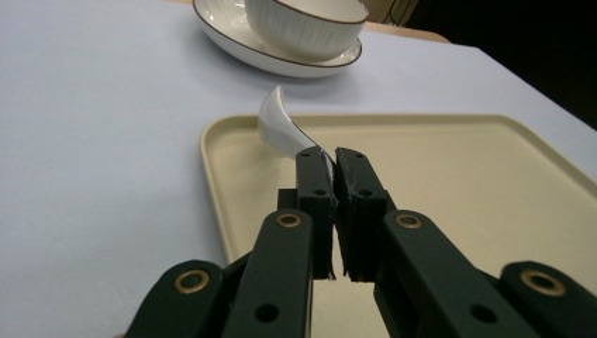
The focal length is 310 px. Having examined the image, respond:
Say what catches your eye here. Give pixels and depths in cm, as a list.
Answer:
- white spoon (282, 127): 16.6 cm

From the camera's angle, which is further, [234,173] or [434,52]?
[434,52]

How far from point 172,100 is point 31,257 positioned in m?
0.135

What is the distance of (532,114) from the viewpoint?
0.438 metres

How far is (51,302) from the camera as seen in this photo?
125 mm

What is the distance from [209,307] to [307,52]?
251 millimetres

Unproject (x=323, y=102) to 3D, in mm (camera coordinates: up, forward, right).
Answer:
(64, 293, 23)

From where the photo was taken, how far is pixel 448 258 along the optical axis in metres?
0.061

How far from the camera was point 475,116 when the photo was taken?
1.117ft

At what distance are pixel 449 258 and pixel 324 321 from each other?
0.347ft

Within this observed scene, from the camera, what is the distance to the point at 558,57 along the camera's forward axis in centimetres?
89.6

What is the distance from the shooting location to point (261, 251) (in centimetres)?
6.4

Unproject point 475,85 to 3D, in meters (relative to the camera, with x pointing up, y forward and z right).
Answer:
(0.125, 0.453, 0.263)

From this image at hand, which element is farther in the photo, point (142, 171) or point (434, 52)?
point (434, 52)

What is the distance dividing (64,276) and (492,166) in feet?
1.110

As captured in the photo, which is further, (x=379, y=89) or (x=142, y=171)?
(x=379, y=89)

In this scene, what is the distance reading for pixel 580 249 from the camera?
248 mm

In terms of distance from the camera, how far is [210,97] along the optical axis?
0.247 m
